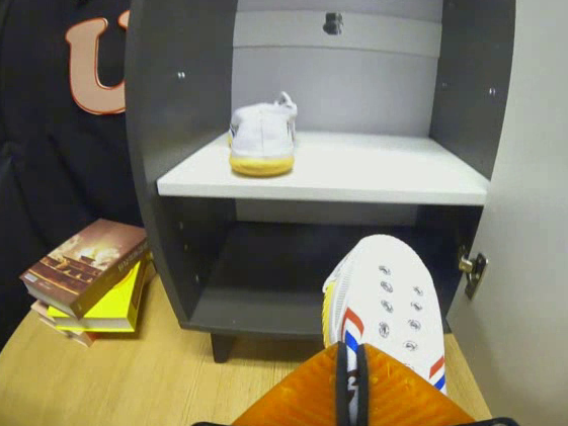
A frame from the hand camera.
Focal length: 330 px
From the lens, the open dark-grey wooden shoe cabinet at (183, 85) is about 13.1 inches away.
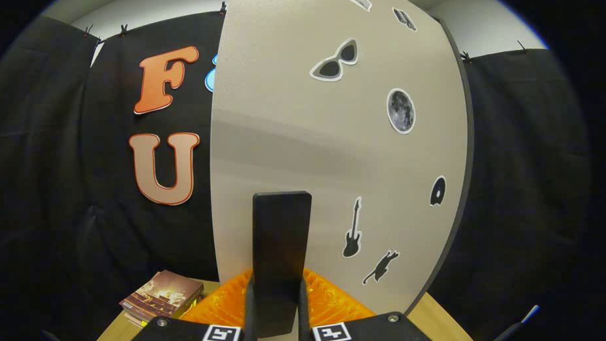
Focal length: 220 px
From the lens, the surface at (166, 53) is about 23.2 inches away.
